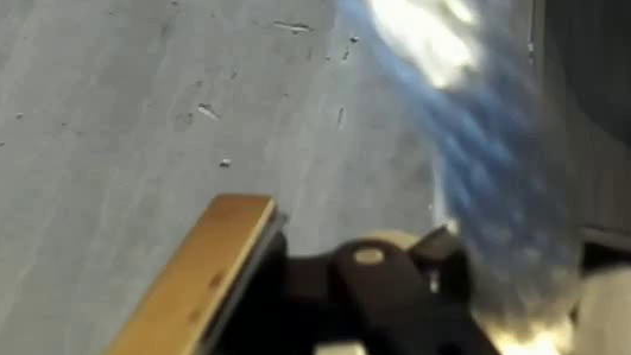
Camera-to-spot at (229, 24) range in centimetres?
57.8
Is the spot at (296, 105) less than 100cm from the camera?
yes
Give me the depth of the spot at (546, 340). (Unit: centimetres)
12.9
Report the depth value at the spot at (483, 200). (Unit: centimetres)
12.8
